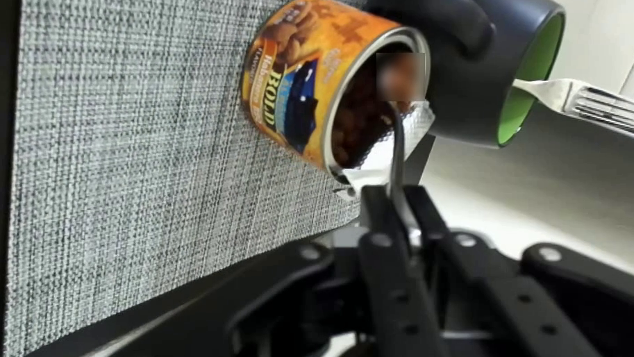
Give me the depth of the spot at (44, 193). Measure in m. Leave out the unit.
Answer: 0.197
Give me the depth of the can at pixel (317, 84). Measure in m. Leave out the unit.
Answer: 0.216
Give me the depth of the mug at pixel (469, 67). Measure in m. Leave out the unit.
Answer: 0.262
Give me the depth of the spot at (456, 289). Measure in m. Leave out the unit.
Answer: 0.117
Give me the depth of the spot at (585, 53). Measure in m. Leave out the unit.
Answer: 0.562
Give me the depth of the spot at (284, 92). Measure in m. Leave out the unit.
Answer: 0.230
